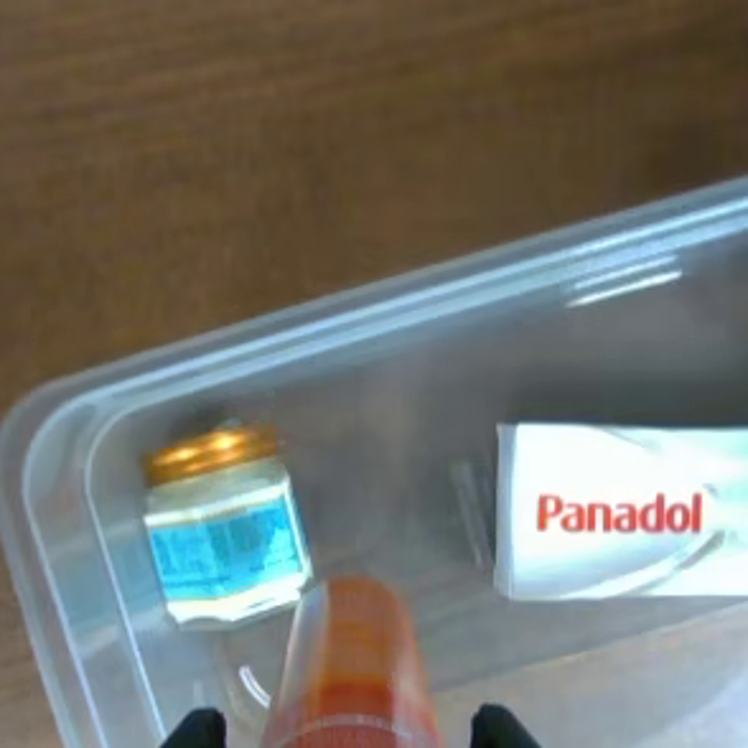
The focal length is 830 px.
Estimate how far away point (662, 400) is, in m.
0.27
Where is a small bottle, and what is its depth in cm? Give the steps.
Pixel: (222, 520)
Edges: (200, 437), (246, 620)
Apparent span = √((246 - 200)² + (620 - 437)²) = 189 px
Real span ≈ 5.1 cm
Distance = focal length · real span / apparent span = 830 · 5.1 / 189 = 22.4 cm
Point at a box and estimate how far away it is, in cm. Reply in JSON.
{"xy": [731, 306], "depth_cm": 26.5}
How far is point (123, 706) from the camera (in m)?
0.19
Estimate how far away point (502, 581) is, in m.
0.25
